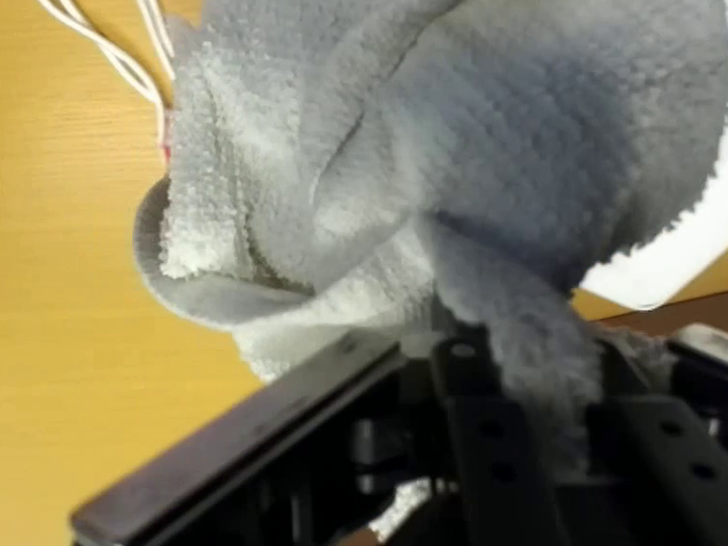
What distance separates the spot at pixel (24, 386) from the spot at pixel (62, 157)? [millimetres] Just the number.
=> 317
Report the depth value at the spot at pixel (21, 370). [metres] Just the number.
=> 0.756
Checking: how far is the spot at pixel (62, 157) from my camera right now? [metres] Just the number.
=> 0.579
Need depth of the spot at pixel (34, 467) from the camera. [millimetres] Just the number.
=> 875
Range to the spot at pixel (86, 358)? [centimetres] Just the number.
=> 74.0
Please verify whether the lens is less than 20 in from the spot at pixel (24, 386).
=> No
